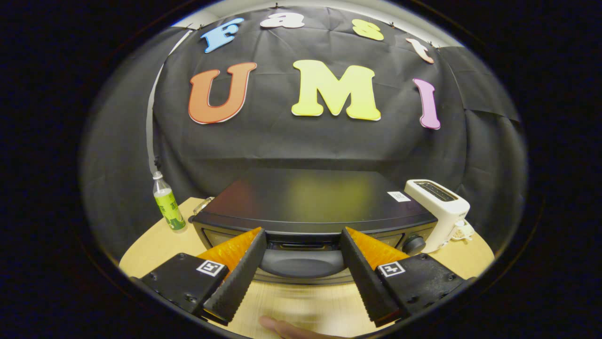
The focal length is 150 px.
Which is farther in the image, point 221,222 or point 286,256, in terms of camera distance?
point 221,222

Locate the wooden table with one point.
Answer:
(155,239)

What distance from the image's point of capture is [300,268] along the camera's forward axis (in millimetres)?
118

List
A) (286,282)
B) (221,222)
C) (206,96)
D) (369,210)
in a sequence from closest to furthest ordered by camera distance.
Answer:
(221,222) → (369,210) → (286,282) → (206,96)

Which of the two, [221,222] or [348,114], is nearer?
[221,222]

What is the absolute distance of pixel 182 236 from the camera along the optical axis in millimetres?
303

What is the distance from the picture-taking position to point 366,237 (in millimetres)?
119

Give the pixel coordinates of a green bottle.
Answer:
(167, 205)

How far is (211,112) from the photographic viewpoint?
45.8 centimetres

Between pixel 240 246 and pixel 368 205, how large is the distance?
16.7 centimetres

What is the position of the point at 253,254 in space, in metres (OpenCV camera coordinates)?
(-0.040, 0.070, 0.101)

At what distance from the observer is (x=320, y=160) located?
1.698 ft

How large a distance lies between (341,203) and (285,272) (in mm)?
126

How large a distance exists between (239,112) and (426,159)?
0.823 metres

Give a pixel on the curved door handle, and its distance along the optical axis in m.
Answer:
(301, 263), 0.121 m

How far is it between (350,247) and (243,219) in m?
0.118

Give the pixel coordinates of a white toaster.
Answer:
(442, 207)

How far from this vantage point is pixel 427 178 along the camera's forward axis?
1.911 ft

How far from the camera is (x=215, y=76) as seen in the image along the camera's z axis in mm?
427

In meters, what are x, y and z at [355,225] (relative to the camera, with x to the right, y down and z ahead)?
(0.055, 0.062, 0.154)

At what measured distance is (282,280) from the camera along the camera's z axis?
0.200 metres

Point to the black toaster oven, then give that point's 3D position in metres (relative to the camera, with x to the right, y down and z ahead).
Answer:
(305,197), at (0.001, 0.036, 0.217)
